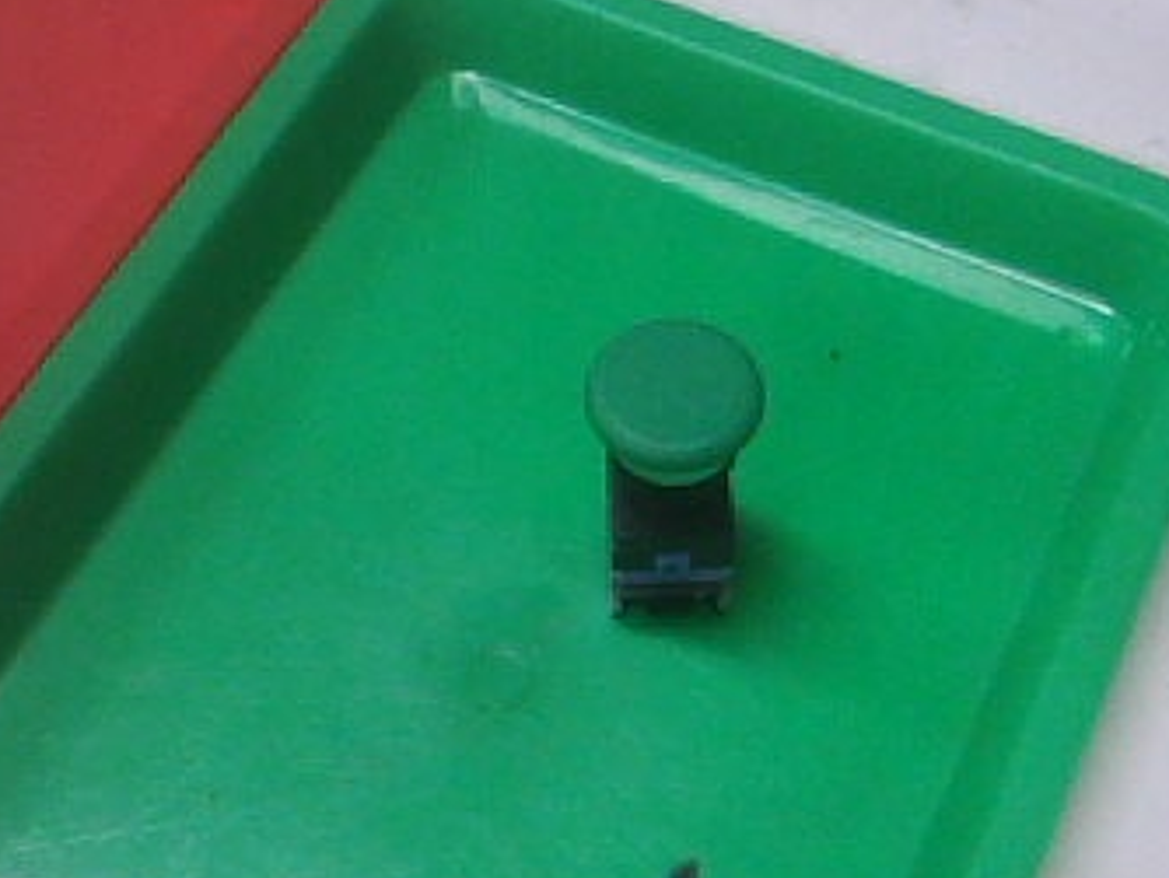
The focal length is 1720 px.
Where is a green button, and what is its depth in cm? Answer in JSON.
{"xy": [677, 397], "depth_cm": 36.1}
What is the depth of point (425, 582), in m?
0.42
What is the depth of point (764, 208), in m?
0.48
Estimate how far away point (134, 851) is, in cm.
39.1
